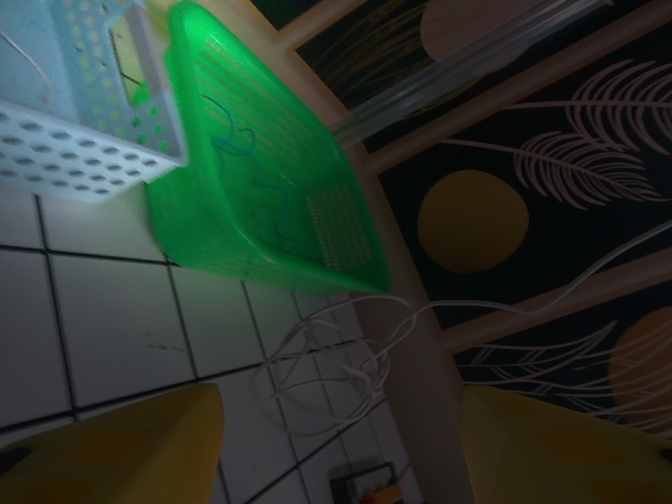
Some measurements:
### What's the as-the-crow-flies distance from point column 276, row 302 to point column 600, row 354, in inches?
19.3 inches

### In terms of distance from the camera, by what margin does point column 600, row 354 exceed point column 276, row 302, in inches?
5.2 inches

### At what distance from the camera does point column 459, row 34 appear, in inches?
26.2 inches

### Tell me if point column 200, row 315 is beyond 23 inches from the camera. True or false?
false

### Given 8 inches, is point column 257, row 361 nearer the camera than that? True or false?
false

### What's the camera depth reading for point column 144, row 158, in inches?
10.3 inches

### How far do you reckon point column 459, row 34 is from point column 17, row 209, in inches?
26.0 inches

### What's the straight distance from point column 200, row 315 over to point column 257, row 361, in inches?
3.2 inches

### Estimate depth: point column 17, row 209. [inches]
10.0 inches

